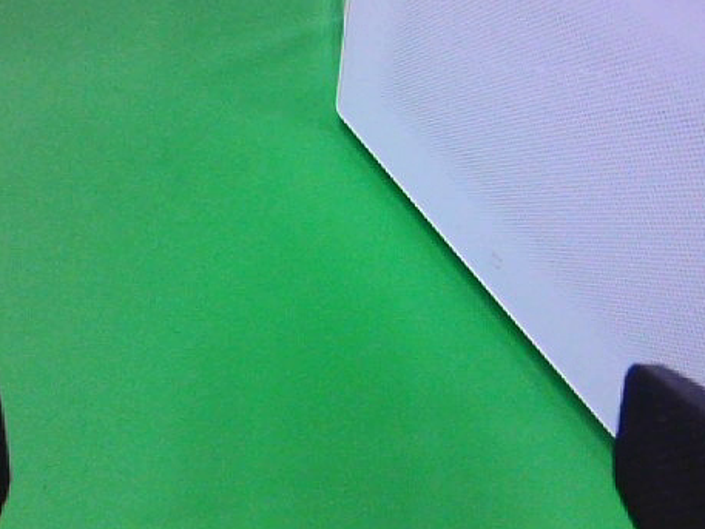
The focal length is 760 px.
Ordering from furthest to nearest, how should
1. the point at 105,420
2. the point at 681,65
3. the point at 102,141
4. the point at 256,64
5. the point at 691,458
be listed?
the point at 256,64 → the point at 102,141 → the point at 105,420 → the point at 681,65 → the point at 691,458

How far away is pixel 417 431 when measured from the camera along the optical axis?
0.397 meters

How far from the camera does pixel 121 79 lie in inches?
22.04

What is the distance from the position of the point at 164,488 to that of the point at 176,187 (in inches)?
7.97

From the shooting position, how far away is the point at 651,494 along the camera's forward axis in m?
0.116

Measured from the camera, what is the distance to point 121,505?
363 mm

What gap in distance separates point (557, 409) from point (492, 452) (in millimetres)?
45

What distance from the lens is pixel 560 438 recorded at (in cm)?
40.0

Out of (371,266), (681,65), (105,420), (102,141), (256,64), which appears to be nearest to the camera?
(681,65)

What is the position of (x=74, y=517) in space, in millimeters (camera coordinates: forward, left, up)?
(358, 129, -118)

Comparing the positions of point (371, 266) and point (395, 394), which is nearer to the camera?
point (395, 394)

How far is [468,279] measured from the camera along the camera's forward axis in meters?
0.461

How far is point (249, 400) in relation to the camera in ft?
1.317

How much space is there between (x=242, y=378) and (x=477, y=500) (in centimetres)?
13.3

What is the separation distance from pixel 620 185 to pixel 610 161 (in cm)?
1.1

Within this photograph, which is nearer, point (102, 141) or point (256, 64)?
point (102, 141)

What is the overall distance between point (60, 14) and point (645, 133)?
48.8 centimetres

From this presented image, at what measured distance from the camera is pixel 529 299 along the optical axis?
0.414 meters

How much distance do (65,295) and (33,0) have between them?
31.5 centimetres

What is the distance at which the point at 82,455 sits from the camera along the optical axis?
0.377 meters

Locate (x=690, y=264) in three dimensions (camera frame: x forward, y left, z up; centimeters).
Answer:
(31.1, -13.3, 0.0)

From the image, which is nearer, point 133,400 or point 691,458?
point 691,458

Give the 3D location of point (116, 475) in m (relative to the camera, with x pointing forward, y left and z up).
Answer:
(0.371, 0.114, -0.102)
